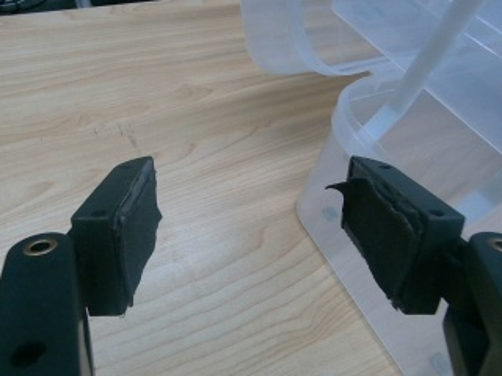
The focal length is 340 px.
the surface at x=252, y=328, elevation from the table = 0.00 m
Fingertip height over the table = 0.14 m
